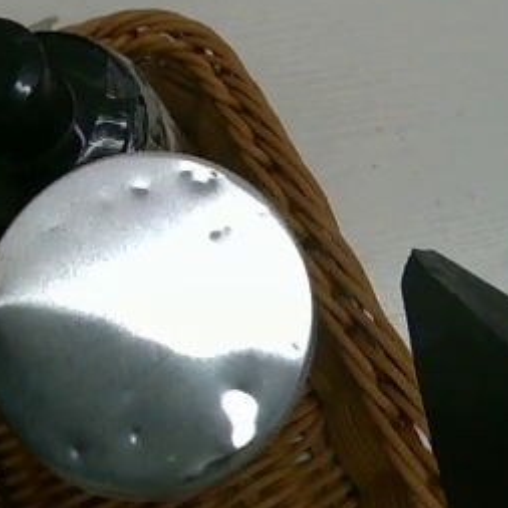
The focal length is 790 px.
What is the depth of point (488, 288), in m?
0.120
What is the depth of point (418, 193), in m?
0.307
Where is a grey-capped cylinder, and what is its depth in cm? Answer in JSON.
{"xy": [149, 300], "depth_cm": 13.2}
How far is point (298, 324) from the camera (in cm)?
13.1
